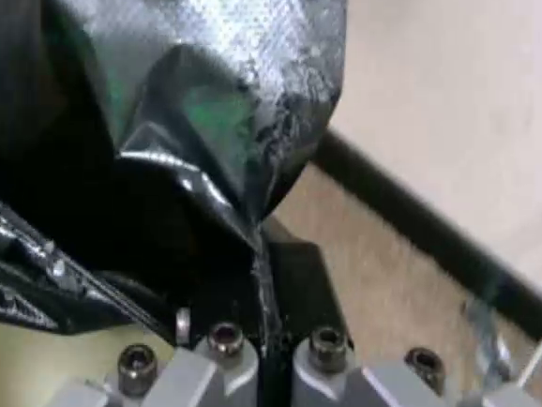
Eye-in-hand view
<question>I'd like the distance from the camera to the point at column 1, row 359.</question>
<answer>The depth is 410 mm.</answer>
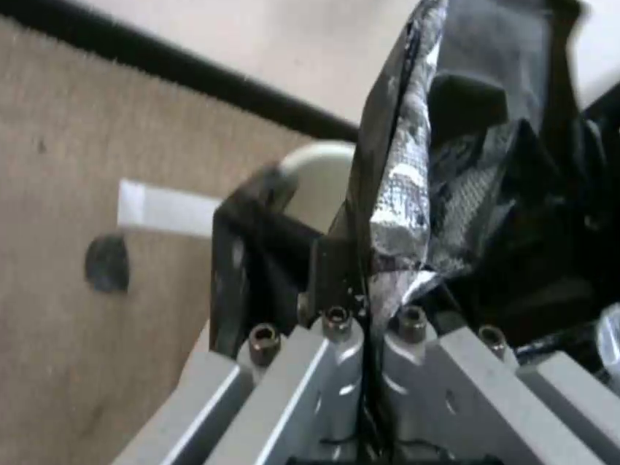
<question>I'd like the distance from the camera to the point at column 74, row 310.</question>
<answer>The depth is 394 mm.</answer>
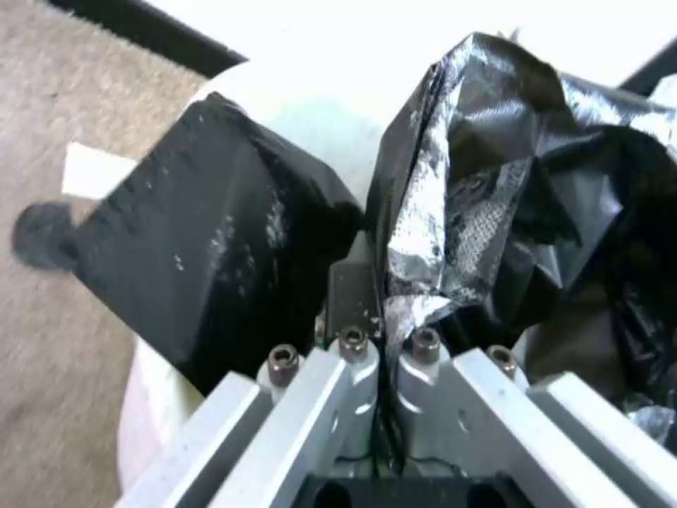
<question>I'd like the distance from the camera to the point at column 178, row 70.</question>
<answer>The depth is 513 mm.</answer>
